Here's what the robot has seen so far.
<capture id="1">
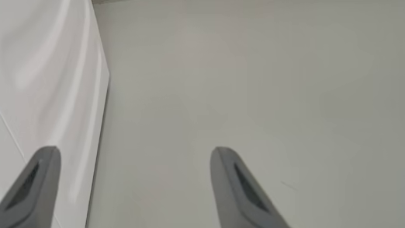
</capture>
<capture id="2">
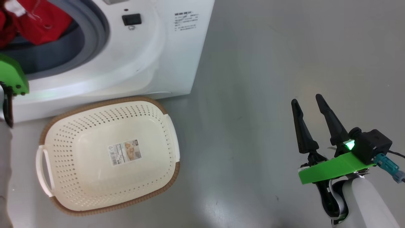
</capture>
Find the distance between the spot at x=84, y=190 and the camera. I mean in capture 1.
49.0 centimetres

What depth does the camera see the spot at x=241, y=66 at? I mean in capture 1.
72.3 centimetres

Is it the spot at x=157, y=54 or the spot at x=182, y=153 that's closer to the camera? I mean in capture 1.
the spot at x=182, y=153

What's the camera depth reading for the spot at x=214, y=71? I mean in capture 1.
71.8 centimetres

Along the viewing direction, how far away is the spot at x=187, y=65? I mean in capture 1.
73.7 centimetres

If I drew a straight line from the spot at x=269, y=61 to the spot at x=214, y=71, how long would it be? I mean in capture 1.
10.0 centimetres

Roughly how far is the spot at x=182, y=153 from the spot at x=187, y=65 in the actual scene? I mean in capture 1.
21.6 centimetres

